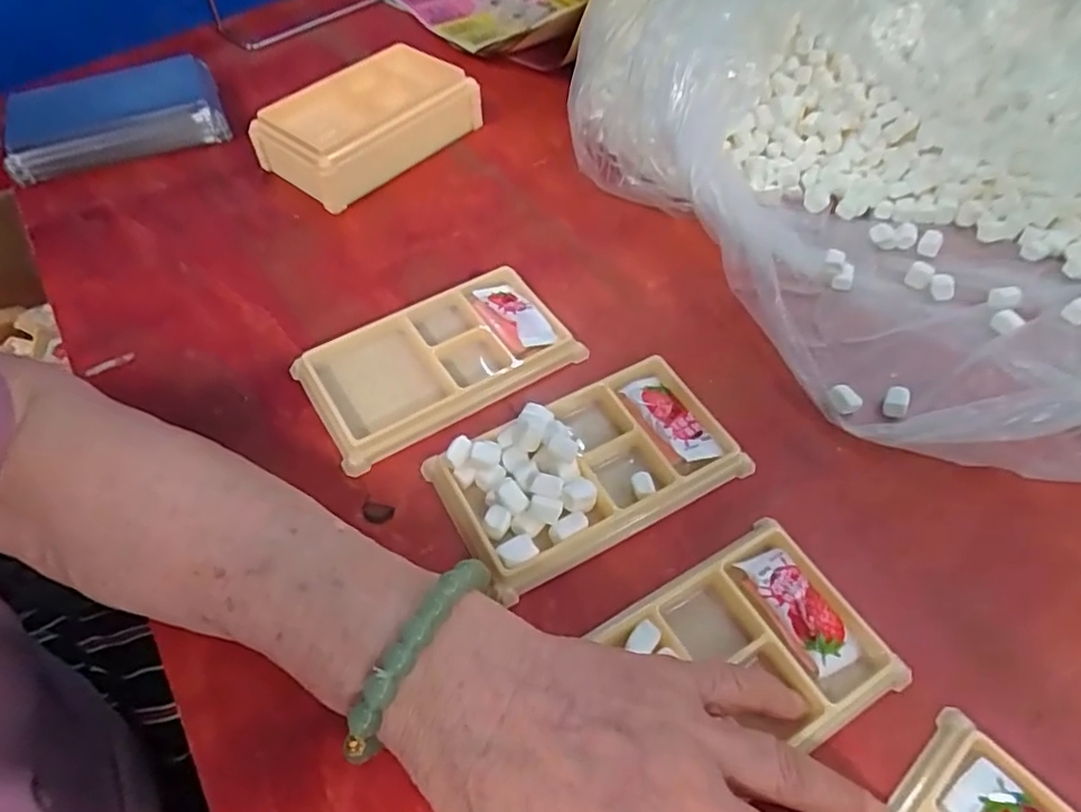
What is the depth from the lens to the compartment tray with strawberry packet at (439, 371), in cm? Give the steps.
Edges: (321, 422), (546, 305)
True size parallel to the image plane ≈ 13.4 cm
Size in the image = √((546 − 321)² + (422 − 305)²) = 254 px
Focal length ≈ 650 px
Distance = focal length × true size / size in the image = 650 × 13.4 / 254 = 34.3 cm
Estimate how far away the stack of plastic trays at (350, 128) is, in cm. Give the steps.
Edges: (265, 171), (464, 71)
True size parallel to the image plane ≈ 15.3 cm
Size in the image = √((464 − 265)² + (171 − 71)²) = 223 px
Distance = focal length × true size / size in the image = 650 × 15.3 / 223 = 44.6 cm
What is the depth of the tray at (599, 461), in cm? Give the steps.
Edges: (460, 539), (705, 406)
True size parallel to the image plane ≈ 12.8 cm
Size in the image = √((705 − 460)² + (539 − 406)²) = 279 px
Distance = focal length × true size / size in the image = 650 × 12.8 / 279 = 29.8 cm
